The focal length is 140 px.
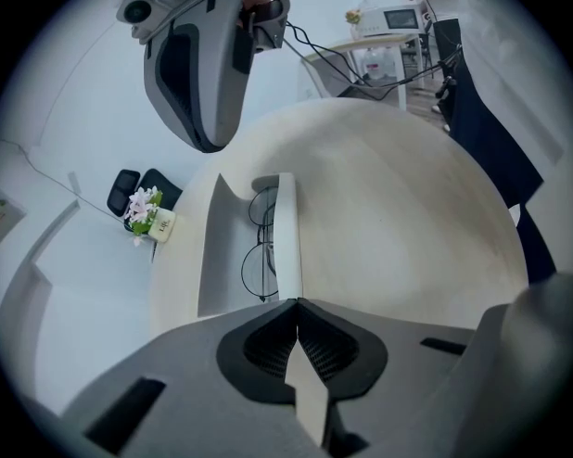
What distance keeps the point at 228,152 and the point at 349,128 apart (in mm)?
377

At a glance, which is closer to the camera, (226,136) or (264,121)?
(226,136)

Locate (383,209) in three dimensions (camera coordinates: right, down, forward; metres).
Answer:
(0.084, -0.017, 0.107)

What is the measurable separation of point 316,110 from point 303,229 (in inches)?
10.45

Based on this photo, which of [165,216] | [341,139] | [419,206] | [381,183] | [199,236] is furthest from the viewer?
[165,216]

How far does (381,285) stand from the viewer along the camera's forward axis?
0.09 meters

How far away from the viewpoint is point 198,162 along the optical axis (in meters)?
1.03

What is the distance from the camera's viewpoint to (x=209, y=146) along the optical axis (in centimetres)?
7.4

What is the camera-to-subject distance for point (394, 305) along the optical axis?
7.7 cm

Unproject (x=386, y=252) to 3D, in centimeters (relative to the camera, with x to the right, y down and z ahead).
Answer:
(7.7, 1.8, 9.4)

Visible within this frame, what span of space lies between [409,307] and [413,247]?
4.5 cm

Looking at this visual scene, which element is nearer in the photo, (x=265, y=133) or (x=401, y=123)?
(x=401, y=123)

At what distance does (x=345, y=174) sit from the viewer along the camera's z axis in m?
0.14

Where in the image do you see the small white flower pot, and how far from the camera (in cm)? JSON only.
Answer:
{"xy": [163, 224], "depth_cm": 42.4}

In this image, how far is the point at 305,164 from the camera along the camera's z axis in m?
0.18

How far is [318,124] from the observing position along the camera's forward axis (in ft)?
0.69

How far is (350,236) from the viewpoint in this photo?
11.5cm

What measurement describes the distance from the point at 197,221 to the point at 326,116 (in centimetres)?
36.1
